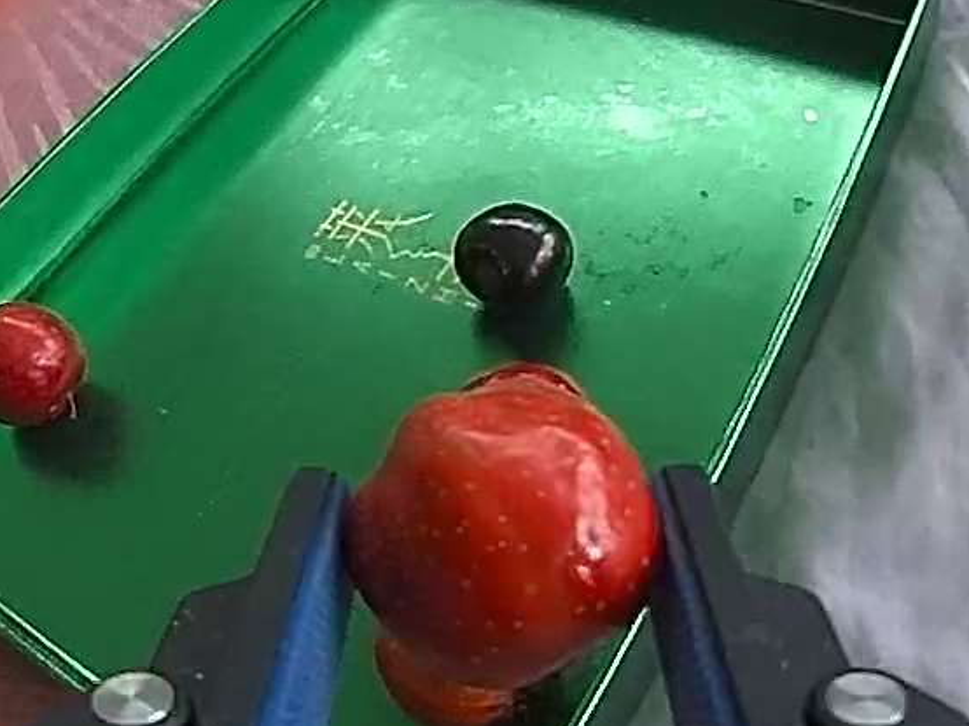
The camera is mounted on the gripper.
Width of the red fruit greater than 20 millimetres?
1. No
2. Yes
2. Yes
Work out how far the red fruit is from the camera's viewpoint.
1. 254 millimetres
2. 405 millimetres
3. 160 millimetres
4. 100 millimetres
4. 100 millimetres
